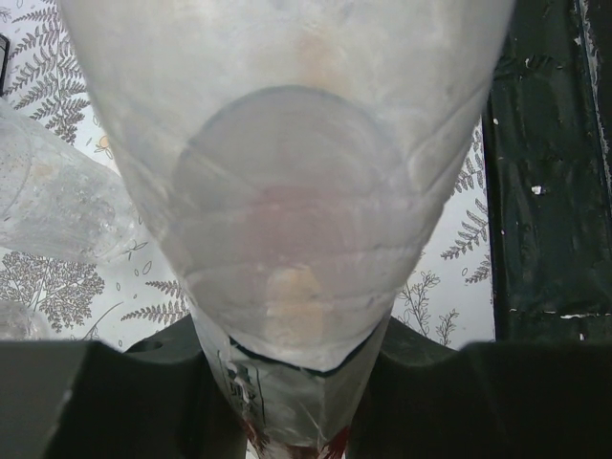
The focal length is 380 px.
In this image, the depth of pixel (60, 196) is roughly 20.4 centimeters.
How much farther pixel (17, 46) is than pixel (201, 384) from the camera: 25.1 centimeters.
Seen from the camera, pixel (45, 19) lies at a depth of 32.0 centimeters.
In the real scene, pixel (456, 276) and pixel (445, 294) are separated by 1.3 centimeters, point to point.
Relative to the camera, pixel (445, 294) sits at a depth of 22.3 centimeters.
